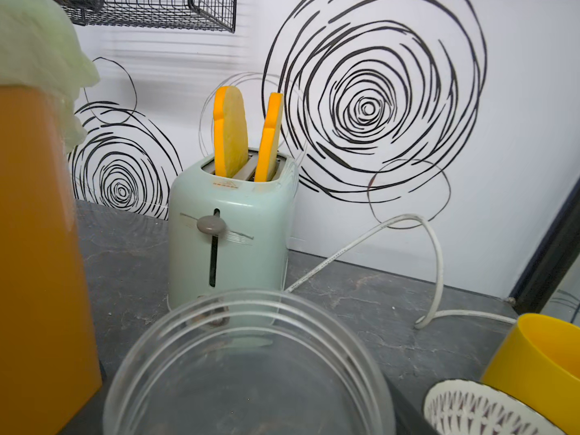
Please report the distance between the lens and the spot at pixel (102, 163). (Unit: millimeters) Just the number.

533

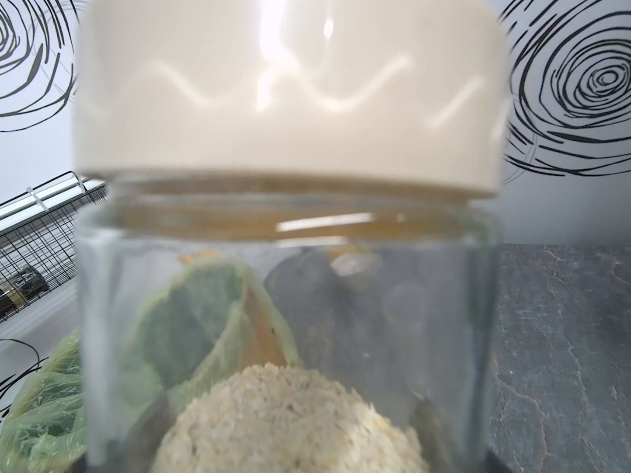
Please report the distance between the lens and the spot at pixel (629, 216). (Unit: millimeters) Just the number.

559

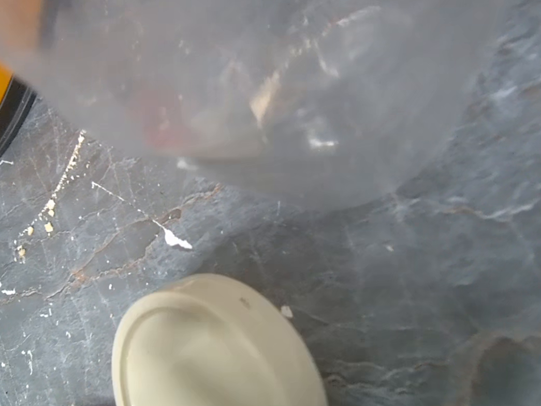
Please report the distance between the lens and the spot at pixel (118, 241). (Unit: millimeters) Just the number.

156

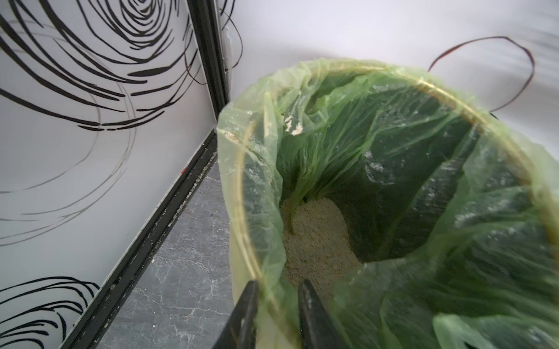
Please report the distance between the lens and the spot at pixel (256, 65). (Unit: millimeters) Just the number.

400

